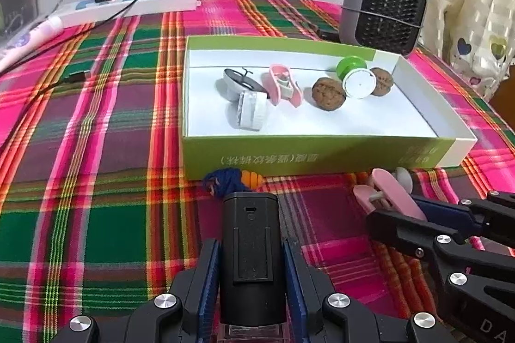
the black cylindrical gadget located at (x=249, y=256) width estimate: 25 millimetres
